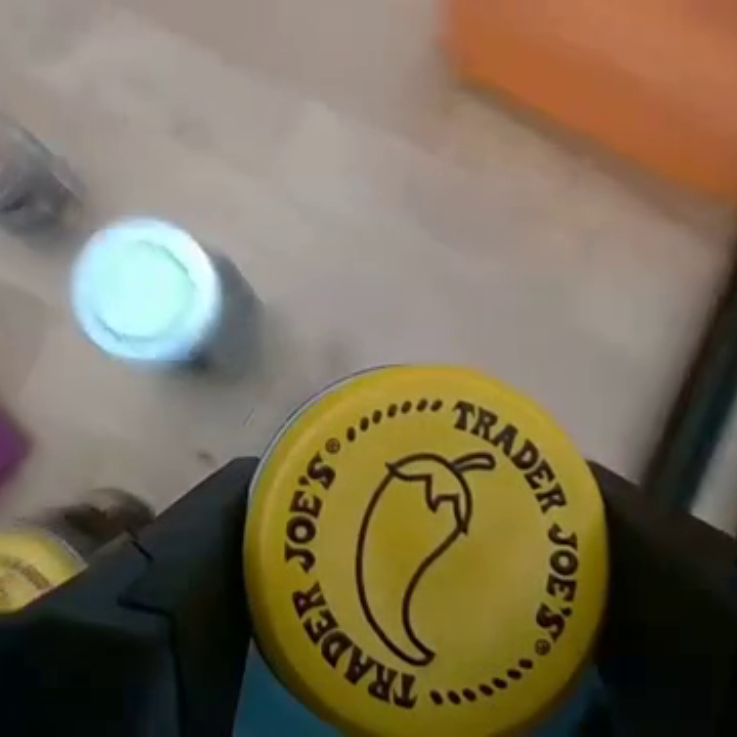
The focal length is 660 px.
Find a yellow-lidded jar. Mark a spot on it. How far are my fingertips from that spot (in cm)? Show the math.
Where the fingertips would meet: pixel (422, 485), depth ≈ 10.9 cm
Yellow-lidded jar: pixel (426, 539), depth ≈ 8.3 cm
Forward = object depth - fingertip depth = 8.3 - 10.9 = -2.6 cm
Right of the fingertips ≈ -0.2 cm
Down from the fingertips ≈ 0.2 cm
Distance = √(forward² + right² + down²) = √((-2.6)² + (-0.2)² + 0.2²) = 2.6 cm
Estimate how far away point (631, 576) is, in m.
0.077
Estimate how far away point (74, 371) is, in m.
0.309
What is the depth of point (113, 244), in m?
0.208
